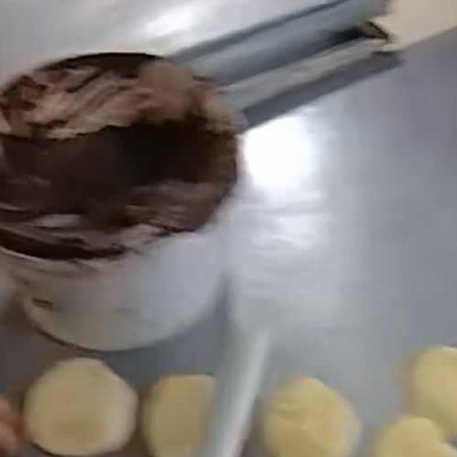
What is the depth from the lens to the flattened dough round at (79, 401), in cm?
58.6
